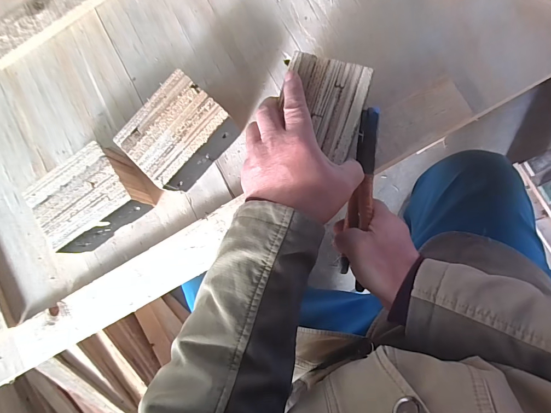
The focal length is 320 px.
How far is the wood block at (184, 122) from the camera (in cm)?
42.0
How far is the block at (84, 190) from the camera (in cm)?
43.4
